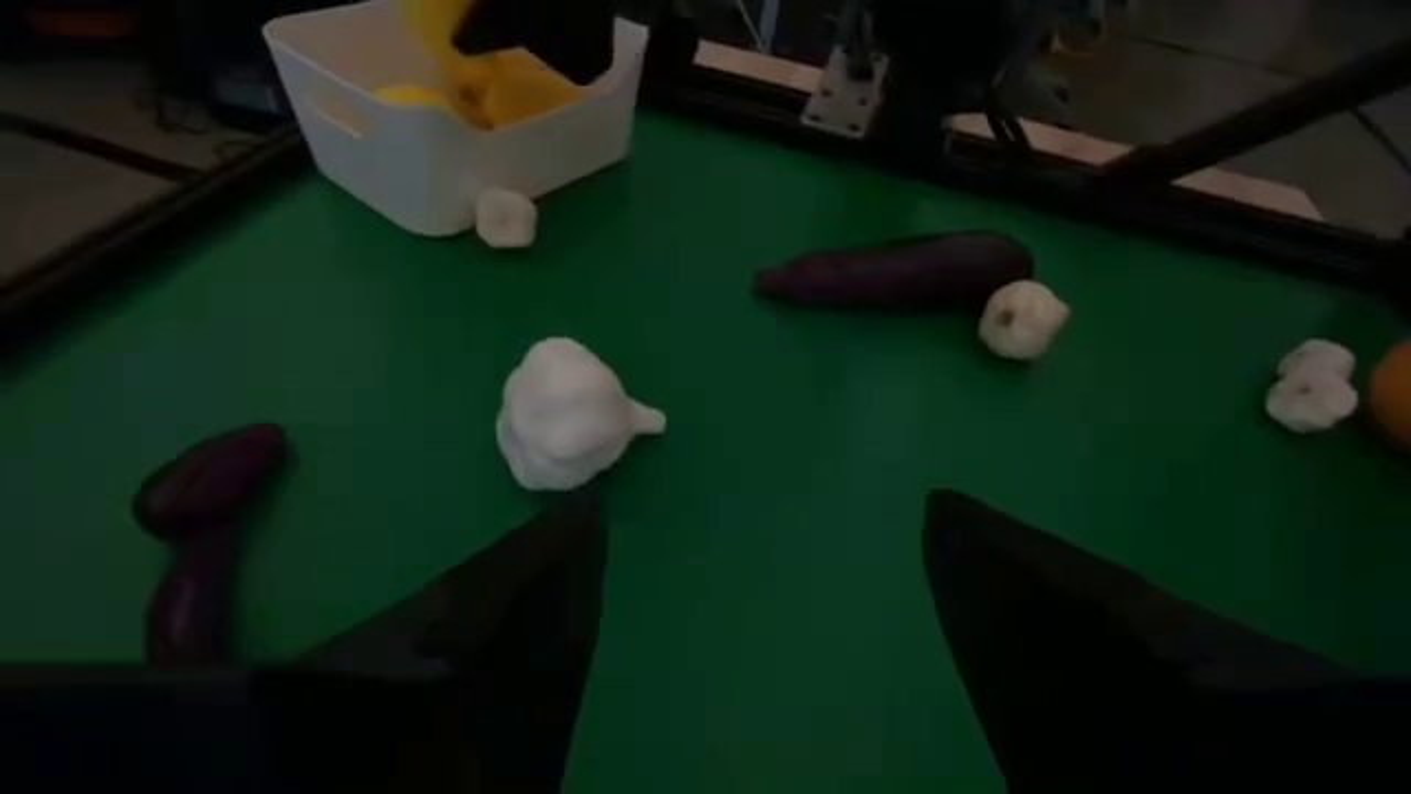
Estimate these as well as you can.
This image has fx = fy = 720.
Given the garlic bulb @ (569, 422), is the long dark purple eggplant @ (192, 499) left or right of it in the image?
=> Left.
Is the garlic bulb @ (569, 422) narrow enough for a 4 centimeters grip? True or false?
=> False.
